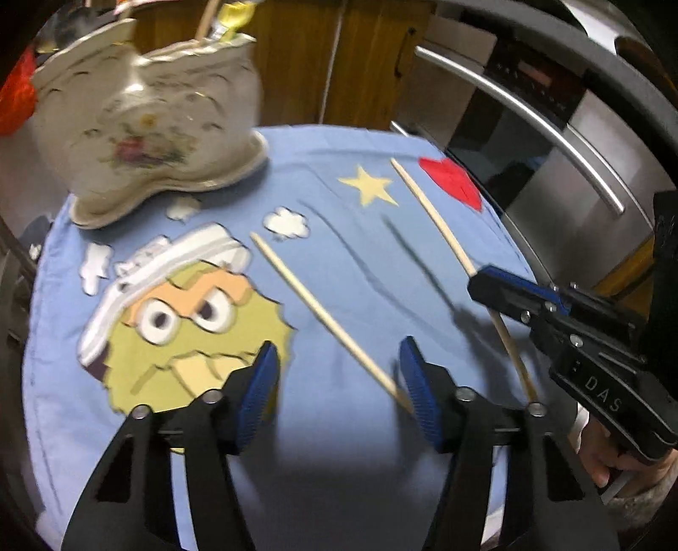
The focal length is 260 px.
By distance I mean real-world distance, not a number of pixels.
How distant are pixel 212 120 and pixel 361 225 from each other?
12.8cm

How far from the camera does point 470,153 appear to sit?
425 millimetres

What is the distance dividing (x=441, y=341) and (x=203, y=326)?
14.2 centimetres

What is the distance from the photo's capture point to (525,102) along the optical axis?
268mm

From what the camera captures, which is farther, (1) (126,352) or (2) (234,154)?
(2) (234,154)

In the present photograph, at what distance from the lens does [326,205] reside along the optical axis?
0.195 meters

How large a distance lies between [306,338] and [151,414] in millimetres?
91

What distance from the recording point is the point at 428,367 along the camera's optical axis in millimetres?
90

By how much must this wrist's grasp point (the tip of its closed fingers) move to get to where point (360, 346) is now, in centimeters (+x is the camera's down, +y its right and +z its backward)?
(0.2, 1.2, -1.1)

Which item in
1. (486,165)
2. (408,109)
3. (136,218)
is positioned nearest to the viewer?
(136,218)

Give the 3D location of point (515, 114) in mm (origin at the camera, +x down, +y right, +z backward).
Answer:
(-279, 295, -296)

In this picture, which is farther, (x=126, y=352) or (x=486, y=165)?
(x=486, y=165)

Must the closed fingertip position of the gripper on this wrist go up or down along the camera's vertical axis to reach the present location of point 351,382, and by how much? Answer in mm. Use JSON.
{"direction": "down", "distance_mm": 19}

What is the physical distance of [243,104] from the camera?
0.133 metres

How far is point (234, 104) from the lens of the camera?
12.6cm

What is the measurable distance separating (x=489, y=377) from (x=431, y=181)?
189 millimetres

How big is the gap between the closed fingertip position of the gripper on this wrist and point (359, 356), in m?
0.015

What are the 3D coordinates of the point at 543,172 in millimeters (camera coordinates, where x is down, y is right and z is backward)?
(-172, 325, -296)

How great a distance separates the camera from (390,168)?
0.776 feet

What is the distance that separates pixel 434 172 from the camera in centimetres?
24.8

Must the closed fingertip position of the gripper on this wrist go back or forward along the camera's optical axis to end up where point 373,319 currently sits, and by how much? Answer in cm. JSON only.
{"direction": "forward", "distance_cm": 2.2}

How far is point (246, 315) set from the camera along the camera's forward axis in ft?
0.461

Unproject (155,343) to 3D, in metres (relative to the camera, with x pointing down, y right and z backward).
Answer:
(0.036, -0.105, -0.118)

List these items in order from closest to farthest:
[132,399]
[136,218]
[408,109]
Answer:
[132,399], [136,218], [408,109]

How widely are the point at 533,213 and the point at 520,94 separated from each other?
210 mm

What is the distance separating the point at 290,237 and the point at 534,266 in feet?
1.368
